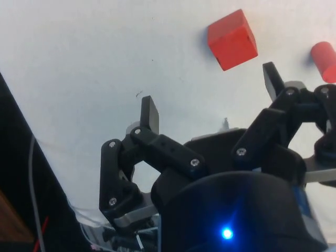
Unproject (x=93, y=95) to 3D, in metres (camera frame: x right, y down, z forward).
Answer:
(-0.129, -0.061, 0.547)

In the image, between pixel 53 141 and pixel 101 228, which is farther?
pixel 101 228

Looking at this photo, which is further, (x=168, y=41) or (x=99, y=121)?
(x=99, y=121)

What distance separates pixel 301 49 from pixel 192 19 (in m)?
0.16

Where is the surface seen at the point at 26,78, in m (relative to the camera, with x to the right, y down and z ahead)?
(-0.237, -0.088, 0.534)

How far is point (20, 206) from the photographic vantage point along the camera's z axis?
1.11 m

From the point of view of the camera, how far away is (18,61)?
1.678ft

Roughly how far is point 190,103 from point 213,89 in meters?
0.05

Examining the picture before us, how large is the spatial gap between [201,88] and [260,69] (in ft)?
0.31

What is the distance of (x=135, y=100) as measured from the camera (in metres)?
0.55

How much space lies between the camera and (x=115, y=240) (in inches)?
34.64

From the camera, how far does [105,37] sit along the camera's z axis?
1.537ft

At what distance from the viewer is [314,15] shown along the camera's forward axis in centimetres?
41.9

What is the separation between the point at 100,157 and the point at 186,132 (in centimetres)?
19.8

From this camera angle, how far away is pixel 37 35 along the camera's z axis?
47.7cm

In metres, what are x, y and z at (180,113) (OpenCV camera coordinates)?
(0.020, -0.031, 0.558)

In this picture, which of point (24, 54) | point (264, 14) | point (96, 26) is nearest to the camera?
point (264, 14)

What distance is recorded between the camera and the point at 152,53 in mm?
479

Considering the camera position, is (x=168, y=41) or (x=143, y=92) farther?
(x=143, y=92)

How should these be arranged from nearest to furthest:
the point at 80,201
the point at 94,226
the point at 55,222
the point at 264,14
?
the point at 264,14 < the point at 80,201 < the point at 94,226 < the point at 55,222

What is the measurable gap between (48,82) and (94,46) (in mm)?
114

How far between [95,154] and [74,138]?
0.178 feet

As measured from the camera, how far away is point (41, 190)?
114.5 cm
